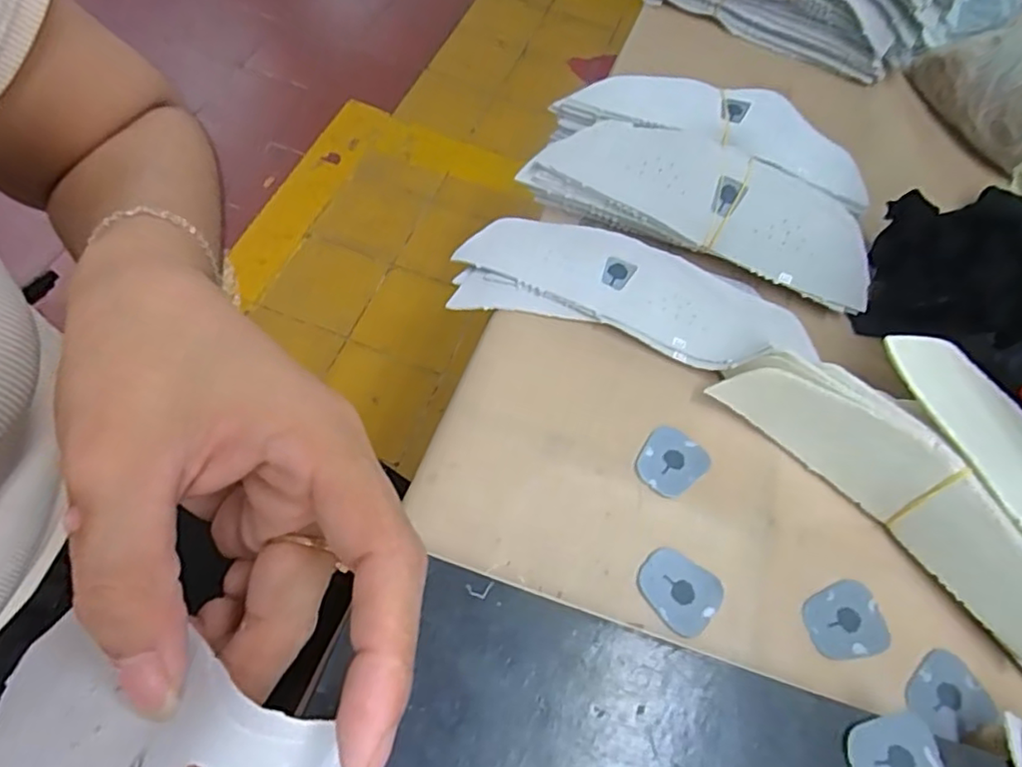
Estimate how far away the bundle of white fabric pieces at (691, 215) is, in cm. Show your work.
Edge pixels: (528, 161), (868, 291)
Real size ≈ 22.5 cm
Apparent size = √((868 − 528)² + (291 − 161)²) = 364 px
Focal length ≈ 630 px
Distance from the camera = focal length × real size / apparent size = 630 × 22.5 / 364 = 38.9 cm
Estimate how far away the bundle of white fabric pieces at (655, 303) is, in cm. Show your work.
Edge pixels: (451, 258), (813, 346)
Real size ≈ 22.4 cm
Apparent size = √((813 − 451)² + (346 − 258)²) = 373 px
Distance from the camera = focal length × real size / apparent size = 630 × 22.4 / 373 = 37.8 cm
